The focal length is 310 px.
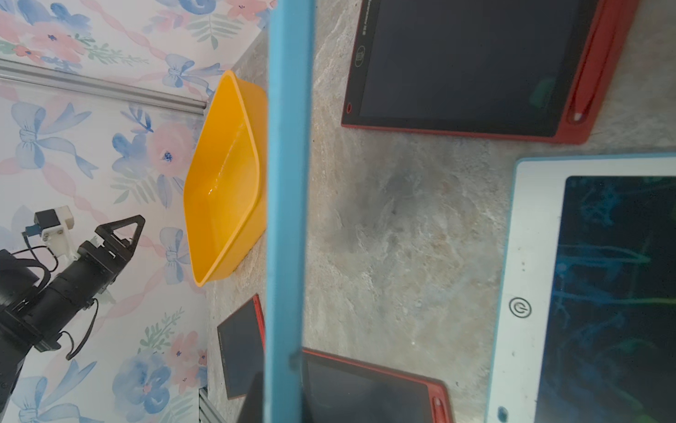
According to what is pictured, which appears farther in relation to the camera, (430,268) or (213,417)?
(213,417)

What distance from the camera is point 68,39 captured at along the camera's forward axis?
22.28 inches

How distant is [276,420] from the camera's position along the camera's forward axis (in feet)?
0.195

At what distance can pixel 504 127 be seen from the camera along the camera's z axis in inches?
10.42

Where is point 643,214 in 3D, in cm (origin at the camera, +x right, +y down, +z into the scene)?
(17.4, 0.1, 21.6)

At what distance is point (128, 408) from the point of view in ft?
2.304

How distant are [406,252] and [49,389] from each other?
2.762 ft

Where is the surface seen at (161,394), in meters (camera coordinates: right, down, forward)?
(-0.470, 0.455, 0.755)

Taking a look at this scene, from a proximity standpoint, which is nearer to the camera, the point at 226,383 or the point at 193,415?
the point at 226,383

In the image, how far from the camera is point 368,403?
1.212ft

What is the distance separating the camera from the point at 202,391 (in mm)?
811

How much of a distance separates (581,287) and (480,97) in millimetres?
147

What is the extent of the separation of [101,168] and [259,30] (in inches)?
20.74

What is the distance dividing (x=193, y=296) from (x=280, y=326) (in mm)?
904

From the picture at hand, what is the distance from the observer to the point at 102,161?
725 millimetres

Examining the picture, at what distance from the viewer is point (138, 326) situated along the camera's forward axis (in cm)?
73.6

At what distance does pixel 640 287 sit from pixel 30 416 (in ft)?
3.275

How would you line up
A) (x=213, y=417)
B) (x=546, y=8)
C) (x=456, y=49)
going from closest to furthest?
(x=546, y=8) → (x=456, y=49) → (x=213, y=417)

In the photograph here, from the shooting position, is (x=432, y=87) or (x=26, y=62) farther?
(x=26, y=62)

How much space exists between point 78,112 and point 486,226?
93.3cm

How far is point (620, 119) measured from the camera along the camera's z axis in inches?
8.87

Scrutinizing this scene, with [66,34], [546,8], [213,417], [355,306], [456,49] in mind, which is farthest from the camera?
[213,417]

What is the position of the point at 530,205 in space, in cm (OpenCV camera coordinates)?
(13.6, -0.4, 25.5)
